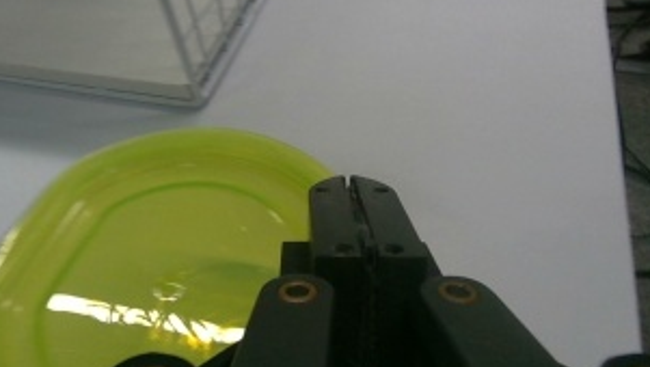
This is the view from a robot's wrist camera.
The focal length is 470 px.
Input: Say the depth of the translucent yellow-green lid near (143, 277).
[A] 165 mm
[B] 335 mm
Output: A
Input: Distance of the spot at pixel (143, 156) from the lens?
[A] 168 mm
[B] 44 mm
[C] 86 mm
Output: A
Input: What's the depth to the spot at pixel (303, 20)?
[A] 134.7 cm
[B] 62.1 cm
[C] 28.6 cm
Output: C
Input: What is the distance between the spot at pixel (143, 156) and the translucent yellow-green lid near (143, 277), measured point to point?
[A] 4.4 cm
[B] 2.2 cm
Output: A
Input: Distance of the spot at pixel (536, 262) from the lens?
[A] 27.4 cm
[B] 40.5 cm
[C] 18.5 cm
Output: C
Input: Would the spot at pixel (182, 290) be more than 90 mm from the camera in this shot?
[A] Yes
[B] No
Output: A
